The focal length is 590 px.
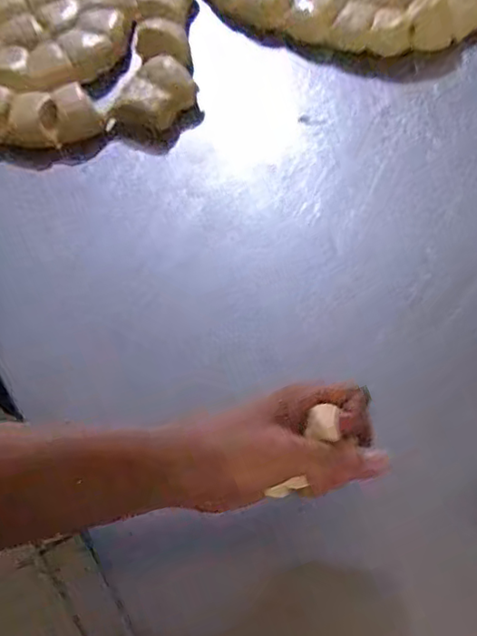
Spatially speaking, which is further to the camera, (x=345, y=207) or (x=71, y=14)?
(x=71, y=14)

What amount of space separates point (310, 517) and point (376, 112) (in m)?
0.374

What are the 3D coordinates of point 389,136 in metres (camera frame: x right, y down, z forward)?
(0.139, -0.151, 0.564)

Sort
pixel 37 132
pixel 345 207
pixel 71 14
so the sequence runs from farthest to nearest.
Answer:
pixel 71 14, pixel 37 132, pixel 345 207

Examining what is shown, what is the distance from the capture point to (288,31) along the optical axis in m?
0.648

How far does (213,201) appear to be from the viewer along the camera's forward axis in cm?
56.4

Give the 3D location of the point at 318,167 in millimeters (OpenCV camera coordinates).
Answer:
(75, -121, 553)

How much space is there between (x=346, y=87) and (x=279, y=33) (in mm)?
93

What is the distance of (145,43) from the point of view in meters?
0.659

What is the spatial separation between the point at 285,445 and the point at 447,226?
0.962 ft

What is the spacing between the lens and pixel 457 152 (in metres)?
0.541

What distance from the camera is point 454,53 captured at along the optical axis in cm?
61.4

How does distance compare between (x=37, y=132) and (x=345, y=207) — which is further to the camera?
(x=37, y=132)

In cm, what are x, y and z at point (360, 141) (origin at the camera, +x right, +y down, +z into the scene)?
(11.3, -14.6, 56.4)

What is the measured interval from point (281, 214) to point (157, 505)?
295 millimetres

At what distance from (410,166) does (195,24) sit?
0.268m

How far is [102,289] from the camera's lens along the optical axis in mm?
607

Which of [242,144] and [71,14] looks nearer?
[242,144]

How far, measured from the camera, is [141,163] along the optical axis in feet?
1.977

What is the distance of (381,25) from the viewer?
2.020 feet

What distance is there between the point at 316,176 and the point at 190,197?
0.365ft

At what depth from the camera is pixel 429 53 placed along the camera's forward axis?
61.8 centimetres

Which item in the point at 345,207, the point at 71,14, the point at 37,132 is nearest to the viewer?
the point at 345,207
